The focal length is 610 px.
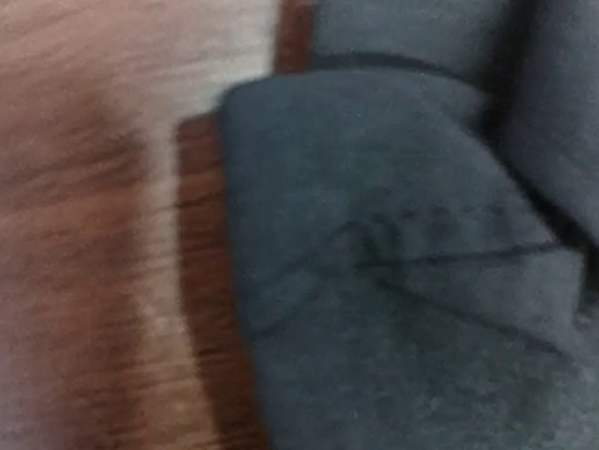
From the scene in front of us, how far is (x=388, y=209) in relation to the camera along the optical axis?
7.7 cm

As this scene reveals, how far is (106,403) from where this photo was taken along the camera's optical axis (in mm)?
84

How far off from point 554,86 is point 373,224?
3.3 centimetres

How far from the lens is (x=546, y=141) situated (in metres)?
0.081

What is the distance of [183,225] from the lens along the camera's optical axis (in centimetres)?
8.5

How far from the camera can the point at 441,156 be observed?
0.255ft

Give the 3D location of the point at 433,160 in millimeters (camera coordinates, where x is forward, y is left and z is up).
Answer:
(77, -17, 8)

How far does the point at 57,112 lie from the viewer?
0.081m

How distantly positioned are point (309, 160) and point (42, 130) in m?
0.037

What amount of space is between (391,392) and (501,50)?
0.053 m

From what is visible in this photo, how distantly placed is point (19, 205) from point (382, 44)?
56 millimetres

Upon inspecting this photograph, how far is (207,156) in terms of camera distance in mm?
85

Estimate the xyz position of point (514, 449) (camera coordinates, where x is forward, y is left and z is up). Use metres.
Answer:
(0.080, -0.031, -0.032)

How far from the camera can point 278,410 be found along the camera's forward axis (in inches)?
3.05

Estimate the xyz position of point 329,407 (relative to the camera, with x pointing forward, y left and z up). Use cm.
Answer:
(7.7, -0.4, -2.4)

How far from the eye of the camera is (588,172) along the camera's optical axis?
80mm

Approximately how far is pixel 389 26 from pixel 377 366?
0.158ft
